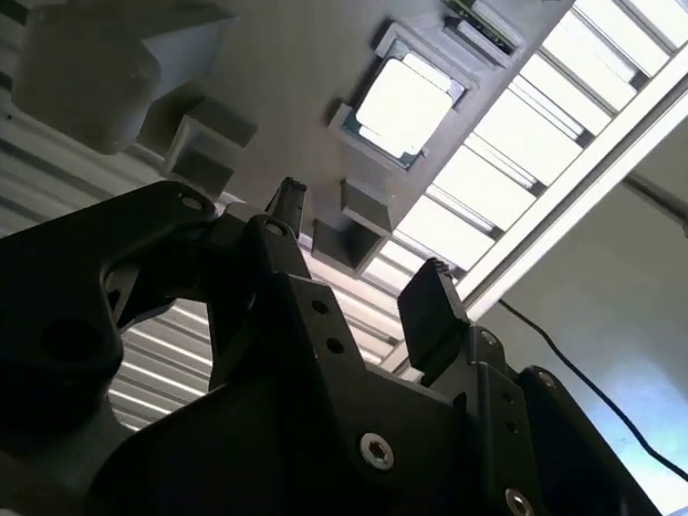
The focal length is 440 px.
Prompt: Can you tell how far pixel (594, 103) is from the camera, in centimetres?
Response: 25.5

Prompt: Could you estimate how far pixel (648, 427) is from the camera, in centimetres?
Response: 171.6

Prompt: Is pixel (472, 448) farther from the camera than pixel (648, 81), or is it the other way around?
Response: pixel (648, 81)

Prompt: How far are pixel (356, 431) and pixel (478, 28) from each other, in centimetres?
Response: 20.7

